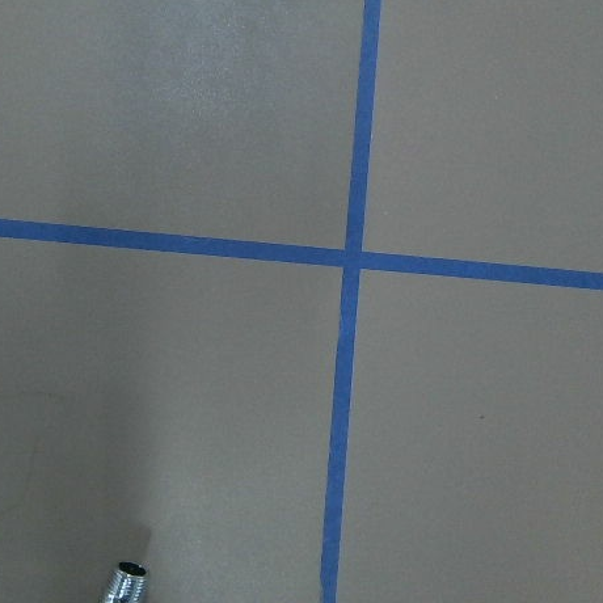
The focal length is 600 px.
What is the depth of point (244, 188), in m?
0.346
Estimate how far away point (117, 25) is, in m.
0.346
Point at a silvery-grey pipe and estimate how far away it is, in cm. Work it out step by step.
Position in the image: (129, 580)
Edge pixels: (109, 582), (147, 582)
Span in the image = 147 - 109 = 38 px
True span ≈ 1.9 cm
Distance = focal length * true span / span in the image = 600 * 1.9 / 38 = 30.0 cm
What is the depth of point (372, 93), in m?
0.351
